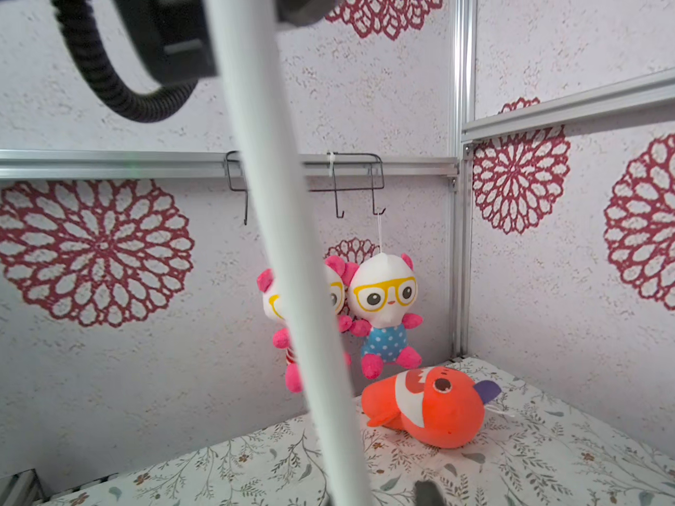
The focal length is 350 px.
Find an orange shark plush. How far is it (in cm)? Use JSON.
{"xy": [428, 402], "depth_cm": 43.3}
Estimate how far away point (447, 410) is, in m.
0.42
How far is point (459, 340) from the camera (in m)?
0.79
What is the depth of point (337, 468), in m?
0.06
